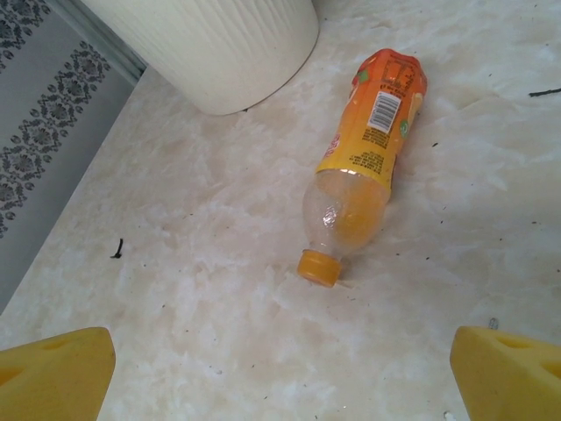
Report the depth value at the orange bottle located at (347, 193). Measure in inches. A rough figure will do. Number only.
10

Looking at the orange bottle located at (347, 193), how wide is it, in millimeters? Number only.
54

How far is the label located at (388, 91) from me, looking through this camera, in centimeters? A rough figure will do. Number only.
27

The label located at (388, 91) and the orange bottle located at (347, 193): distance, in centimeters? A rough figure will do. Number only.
9

